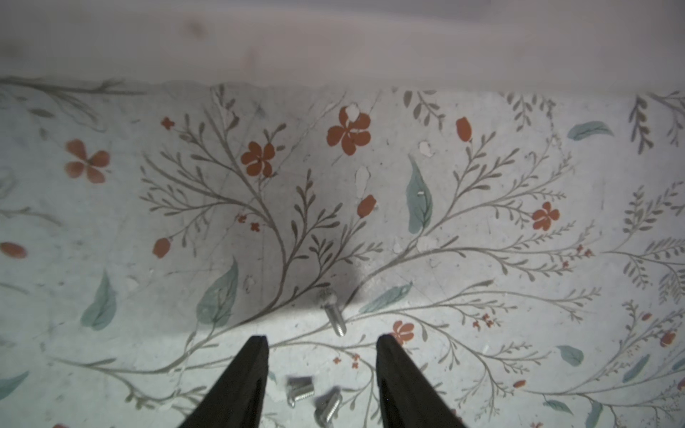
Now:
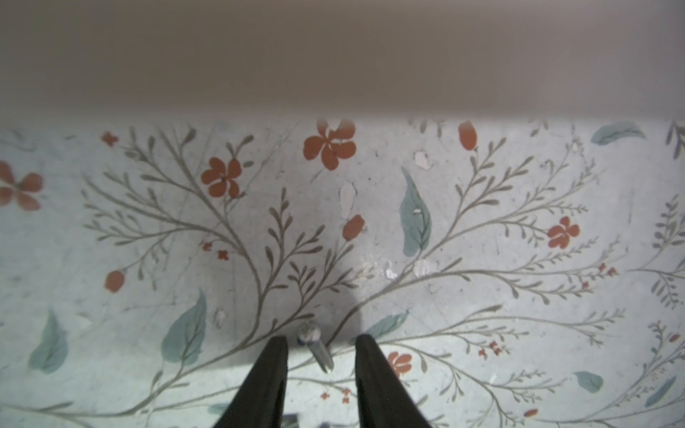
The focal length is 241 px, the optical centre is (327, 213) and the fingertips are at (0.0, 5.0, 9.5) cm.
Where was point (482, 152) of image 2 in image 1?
[476, 143]
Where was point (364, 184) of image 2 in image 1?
[376, 168]
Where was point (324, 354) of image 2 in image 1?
[338, 319]
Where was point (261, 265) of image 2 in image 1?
[287, 237]
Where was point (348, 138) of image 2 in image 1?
[364, 128]
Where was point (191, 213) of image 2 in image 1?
[230, 189]
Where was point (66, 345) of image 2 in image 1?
[115, 304]
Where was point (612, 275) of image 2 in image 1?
[588, 256]
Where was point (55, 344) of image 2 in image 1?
[105, 303]
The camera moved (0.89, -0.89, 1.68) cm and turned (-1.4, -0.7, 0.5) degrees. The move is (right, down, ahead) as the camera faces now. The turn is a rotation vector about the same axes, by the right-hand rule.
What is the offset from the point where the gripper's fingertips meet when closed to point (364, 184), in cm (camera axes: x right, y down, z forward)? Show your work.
Same point in image 1: (376, 168)
Lens distortion: small, but non-square pixels can throw off triangulation
Estimated depth: about 8.4 cm
Right of the camera = (x - centre x) * depth / focal length = (364 - 327) * 8.4 / 241 = 1.3 cm
Down from the camera = (y - centre y) * depth / focal length = (184 - 213) * 8.4 / 241 = -1.0 cm
From the fingertips = (right, down, depth) - fingertips = (1.3, -1.0, 8.4) - (0.0, 5.0, 9.5) = (1.3, -6.0, -1.1) cm
Between the fingers? no
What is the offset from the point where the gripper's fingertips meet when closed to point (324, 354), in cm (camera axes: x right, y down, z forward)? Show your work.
Same point in image 1: (338, 319)
Lens distortion: small
With the camera's turn undone = (338, 319) rotated by (1.4, 0.7, -0.5) degrees = (342, 312)
Parallax in y = 312 - 354 = -42 px
Pixels from centre = 312 - 213 = 99 px
Depth = (focal length * move down - pixels from centre * move ahead) / parallax = (241 * (-0.89) - 99 * 1.68) / (-42) = (-214.49 - 166.32) / (-42) = -380.81 / (-42) = 9.1 cm
Right of the camera: about -0.1 cm
Down from the camera: about 5.0 cm
From the fingertips = (right, down, depth) - fingertips = (-0.1, 5.0, 9.1) - (0.0, 5.0, 9.5) = (-0.1, 0.0, -0.4) cm
Between the fingers? yes
